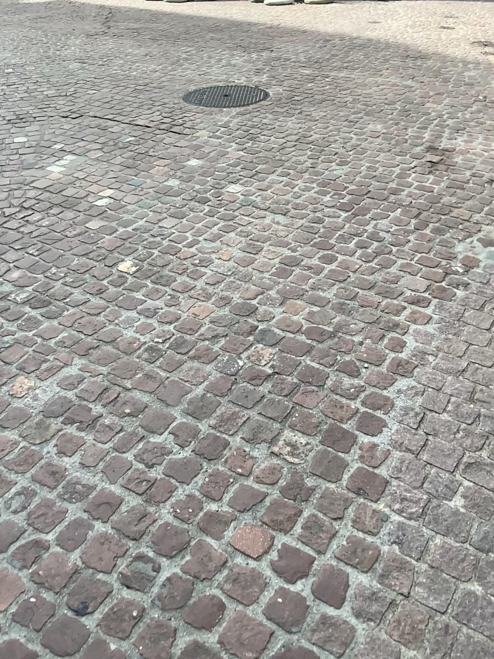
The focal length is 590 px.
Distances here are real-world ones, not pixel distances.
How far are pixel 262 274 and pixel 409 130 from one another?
86.3 inches

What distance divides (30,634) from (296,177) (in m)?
2.79

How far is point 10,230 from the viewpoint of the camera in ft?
9.96

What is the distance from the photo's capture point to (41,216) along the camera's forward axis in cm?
316

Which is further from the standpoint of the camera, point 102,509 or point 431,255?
point 431,255

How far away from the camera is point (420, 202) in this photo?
10.4ft

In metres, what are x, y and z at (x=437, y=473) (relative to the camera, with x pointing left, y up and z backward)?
(-0.55, -0.41, -1.69)

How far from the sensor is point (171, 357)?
2153 millimetres

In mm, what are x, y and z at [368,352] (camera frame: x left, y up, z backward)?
(-443, -83, -2158)

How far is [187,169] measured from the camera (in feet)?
12.0

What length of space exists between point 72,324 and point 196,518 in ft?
3.53

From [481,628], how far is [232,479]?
2.35 ft

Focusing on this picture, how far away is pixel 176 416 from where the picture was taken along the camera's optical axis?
1.91 metres

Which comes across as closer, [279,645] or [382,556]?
[279,645]

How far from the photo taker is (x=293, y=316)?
235 centimetres

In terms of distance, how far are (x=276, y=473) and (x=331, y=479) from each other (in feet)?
0.52

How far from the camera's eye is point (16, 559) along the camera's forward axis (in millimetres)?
1495

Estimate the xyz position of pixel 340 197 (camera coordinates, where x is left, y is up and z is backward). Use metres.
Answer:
(-0.52, 0.73, -3.25)

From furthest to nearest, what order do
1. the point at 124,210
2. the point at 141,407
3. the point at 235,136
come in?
the point at 235,136 → the point at 124,210 → the point at 141,407

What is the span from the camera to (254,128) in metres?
4.31

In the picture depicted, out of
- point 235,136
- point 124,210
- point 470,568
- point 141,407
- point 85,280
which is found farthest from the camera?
point 235,136

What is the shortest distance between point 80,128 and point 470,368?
3.53 m

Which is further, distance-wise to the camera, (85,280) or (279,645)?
(85,280)
